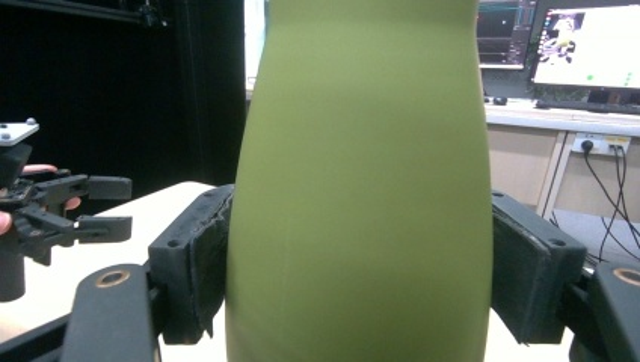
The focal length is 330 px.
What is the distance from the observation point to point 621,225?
1362 mm

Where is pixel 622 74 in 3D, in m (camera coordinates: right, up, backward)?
(1.373, 0.483, -1.480)

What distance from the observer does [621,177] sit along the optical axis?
1.283 metres

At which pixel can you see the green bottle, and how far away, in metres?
(363, 187), 0.061 metres

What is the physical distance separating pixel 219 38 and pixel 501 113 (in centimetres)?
129.0

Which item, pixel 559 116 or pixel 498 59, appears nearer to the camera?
pixel 559 116

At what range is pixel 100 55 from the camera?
1.278 metres

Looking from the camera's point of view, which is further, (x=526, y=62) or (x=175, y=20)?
(x=526, y=62)

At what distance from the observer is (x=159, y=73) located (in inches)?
58.60

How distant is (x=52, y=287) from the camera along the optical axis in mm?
392

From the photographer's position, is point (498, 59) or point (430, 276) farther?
point (498, 59)

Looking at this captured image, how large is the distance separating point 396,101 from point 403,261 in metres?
0.030

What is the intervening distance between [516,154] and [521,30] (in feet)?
2.255

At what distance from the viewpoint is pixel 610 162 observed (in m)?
1.292

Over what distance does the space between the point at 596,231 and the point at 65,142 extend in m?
2.249

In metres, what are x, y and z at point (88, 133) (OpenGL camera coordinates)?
(-0.923, 0.190, -1.300)

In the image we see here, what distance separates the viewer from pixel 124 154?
145.0 cm

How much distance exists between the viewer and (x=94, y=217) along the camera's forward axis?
28.2 cm
